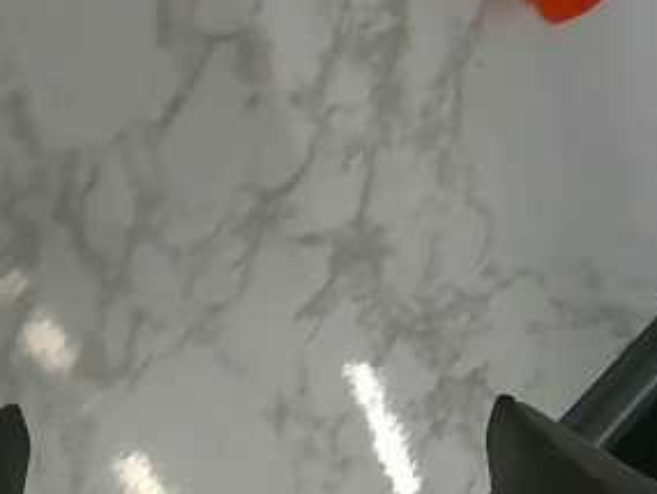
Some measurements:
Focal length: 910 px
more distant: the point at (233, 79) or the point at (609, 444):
The point at (609, 444).
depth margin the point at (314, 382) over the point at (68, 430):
1.8 inches.
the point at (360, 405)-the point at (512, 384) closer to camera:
The point at (360, 405).
